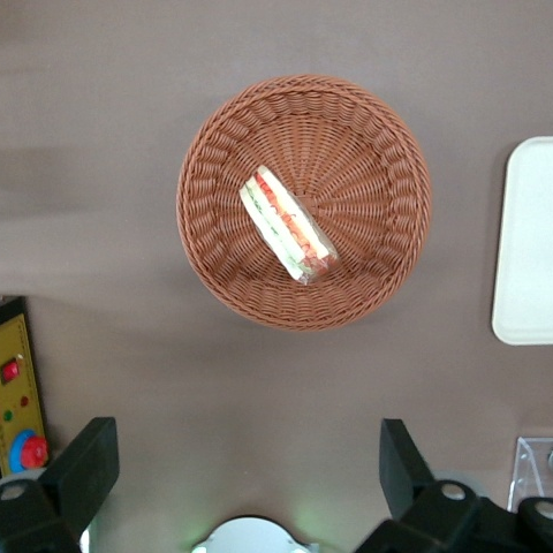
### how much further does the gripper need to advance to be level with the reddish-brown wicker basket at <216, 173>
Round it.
0.41 m ahead.

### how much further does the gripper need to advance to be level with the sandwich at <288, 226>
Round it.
0.33 m ahead.

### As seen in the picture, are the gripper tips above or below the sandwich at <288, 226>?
The gripper tips appear below the sandwich at <288, 226> in the picture.

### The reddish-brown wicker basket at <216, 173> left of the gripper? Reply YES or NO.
YES

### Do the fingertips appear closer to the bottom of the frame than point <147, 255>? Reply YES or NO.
YES.

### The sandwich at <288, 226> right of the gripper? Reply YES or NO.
YES

